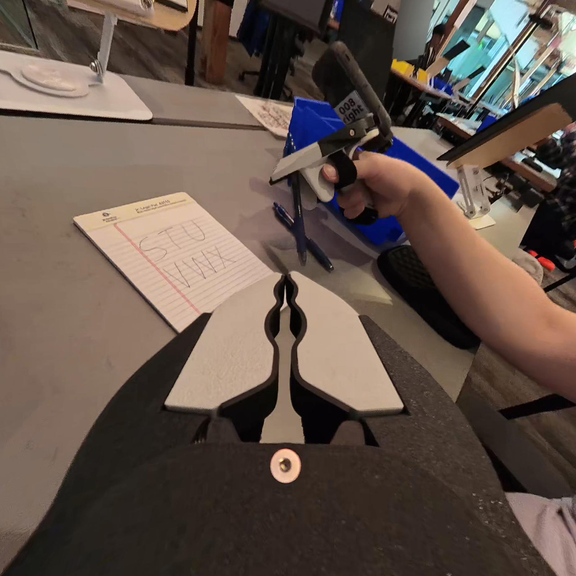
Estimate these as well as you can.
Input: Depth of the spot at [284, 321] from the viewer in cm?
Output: Roughly 26.5 centimetres
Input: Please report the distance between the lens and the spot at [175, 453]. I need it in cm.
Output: Roughly 5.0 centimetres
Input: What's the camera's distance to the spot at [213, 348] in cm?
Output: Roughly 8.0 centimetres
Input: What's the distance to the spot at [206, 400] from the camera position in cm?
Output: Roughly 6.5 centimetres
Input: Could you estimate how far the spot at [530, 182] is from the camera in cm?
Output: Roughly 138.2 centimetres
